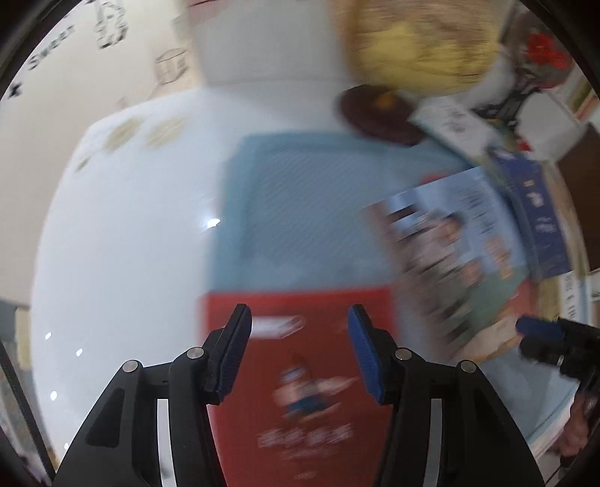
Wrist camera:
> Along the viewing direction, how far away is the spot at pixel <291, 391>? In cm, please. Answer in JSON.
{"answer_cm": 16.5}
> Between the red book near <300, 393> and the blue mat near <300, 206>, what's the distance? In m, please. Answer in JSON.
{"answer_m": 0.169}
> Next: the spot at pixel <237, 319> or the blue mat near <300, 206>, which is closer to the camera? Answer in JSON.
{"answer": "spot at pixel <237, 319>"}
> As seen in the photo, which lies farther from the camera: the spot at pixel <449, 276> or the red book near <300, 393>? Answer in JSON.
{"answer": "spot at pixel <449, 276>"}
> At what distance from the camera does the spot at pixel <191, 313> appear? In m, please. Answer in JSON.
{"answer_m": 0.191}
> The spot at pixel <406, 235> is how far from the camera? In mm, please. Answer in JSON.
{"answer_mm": 210}
